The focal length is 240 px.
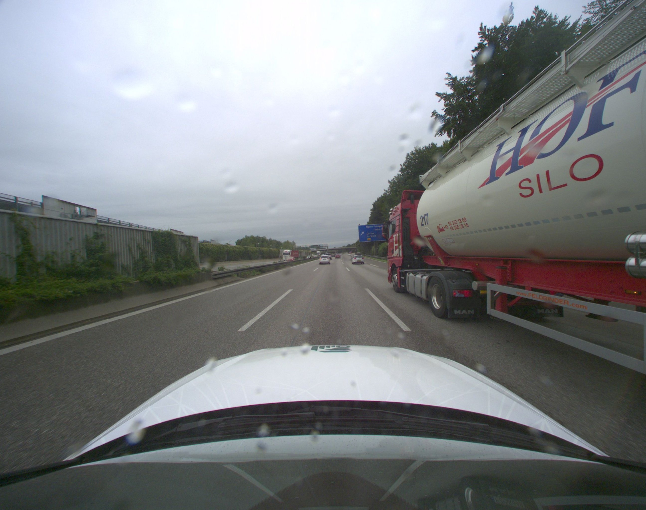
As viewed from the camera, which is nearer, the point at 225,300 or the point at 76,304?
the point at 76,304

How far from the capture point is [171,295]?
8.98m

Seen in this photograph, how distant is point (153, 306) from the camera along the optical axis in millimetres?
7477

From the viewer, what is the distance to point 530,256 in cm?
382

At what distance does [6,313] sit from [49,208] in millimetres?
67921

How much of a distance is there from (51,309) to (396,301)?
870 cm

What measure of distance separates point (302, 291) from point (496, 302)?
7283mm

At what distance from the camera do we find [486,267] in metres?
4.79

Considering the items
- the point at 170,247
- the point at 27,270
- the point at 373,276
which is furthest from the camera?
the point at 373,276

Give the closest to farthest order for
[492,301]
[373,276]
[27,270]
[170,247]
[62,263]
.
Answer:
[492,301] < [27,270] < [62,263] < [170,247] < [373,276]

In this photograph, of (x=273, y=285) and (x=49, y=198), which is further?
(x=49, y=198)

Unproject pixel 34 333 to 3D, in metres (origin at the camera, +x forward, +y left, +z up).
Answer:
(4.85, 5.87, -1.57)

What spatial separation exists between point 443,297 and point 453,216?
1873 mm

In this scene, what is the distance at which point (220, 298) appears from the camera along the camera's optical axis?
28.6 feet

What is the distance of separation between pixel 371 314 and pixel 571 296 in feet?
12.8

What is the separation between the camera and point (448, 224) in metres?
5.26

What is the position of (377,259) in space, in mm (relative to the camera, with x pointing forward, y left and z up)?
(57281, -11767, -1396)

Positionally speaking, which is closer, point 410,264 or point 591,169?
point 591,169

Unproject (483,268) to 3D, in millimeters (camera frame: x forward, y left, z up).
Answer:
(4902, -3158, -291)

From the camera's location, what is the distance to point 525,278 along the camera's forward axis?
3.85 metres

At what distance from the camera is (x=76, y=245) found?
6873 millimetres

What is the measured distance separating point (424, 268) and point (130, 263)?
10322mm

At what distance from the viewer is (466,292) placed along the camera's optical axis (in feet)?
14.9
